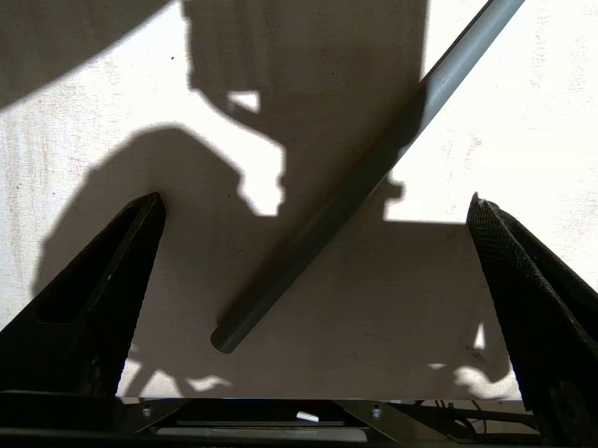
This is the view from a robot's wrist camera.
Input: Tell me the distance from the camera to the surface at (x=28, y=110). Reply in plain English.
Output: 11.0cm from the camera.
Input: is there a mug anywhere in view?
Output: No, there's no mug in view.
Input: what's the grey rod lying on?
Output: The grey rod is on a pale, flat surface.
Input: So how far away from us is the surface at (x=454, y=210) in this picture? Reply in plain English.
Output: About 12.3cm from the camera.
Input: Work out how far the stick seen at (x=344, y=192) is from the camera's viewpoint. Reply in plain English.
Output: I'd say 11.6cm.
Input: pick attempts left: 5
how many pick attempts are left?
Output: There are 5 pick attempts left.
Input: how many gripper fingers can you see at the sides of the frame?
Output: Two
